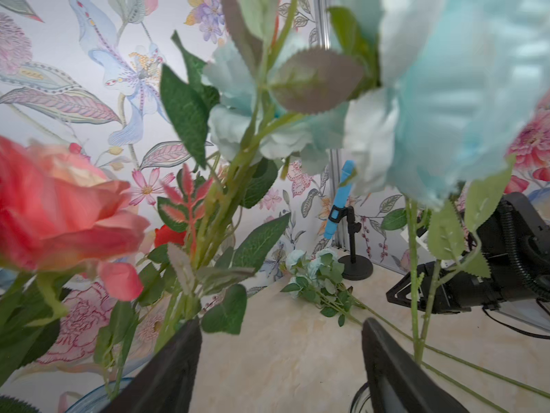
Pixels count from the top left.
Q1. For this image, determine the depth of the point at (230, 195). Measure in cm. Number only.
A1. 11.9

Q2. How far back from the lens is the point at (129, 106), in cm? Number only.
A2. 46.4

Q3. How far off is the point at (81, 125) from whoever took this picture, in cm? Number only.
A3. 42.8

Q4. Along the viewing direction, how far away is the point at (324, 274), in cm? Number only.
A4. 63.0

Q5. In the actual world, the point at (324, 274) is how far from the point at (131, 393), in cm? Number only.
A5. 60.7

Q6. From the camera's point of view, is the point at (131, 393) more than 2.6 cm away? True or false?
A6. true

